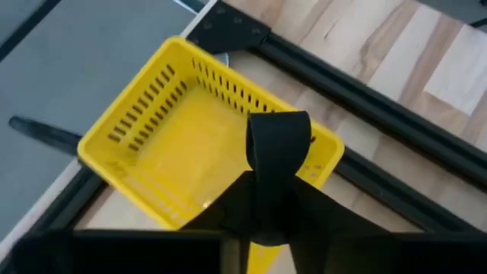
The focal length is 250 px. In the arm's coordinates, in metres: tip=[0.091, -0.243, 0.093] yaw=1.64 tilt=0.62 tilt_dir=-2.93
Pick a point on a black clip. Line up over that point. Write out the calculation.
Black clip: pixel (277, 145)
Spot straight below the gripper: (267, 180)
Error right in the picture ≈ 0.004 m
Error up in the picture ≈ 0.008 m
Picture right, in the arm's axes = (cos(yaw), sin(yaw)) = (cos(1.64), sin(1.64)) = (-0.069, 0.998)
Picture up, in the arm's axes = (-sin(yaw), cos(yaw)) = (-0.998, -0.069)
Move = error right × picture right + error up × picture up = 0.004 × (-0.069, 0.998) + 0.008 × (-0.998, -0.069) = (-0.008, 0.003) m
New position = tip + move = (0.091, -0.243) + (-0.008, 0.003) = (0.083, -0.240) m
Distance to move = √((-0.008)² + 0.003²) = 0.009 m
Lined up to begin with (within 0.02 m)? 0.009 < 0.02, so yes
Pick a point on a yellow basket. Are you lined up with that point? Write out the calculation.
Yellow basket: pixel (191, 145)
Spot straight below the gripper: (267, 180)
Error right in the picture ≈ -0.069 m
Error up in the picture ≈ 0.040 m
Picture right, in the arm's axes = (cos(yaw), sin(yaw)) = (cos(1.64), sin(1.64)) = (-0.069, 0.998)
Picture up, in the arm's axes = (-sin(yaw), cos(yaw)) = (-0.998, -0.069)
Move = error right × picture right + error up × picture up = -0.069 × (-0.069, 0.998) + 0.040 × (-0.998, -0.069) = (-0.035, -0.072) m
New position = tip + move = (0.091, -0.243) + (-0.035, -0.072) = (0.056, -0.315) m
Distance to move = √((-0.035)² + (-0.072)²) = 0.080 m
Lined up (within 0.02 m)? 0.080 ≥ 0.02, so no
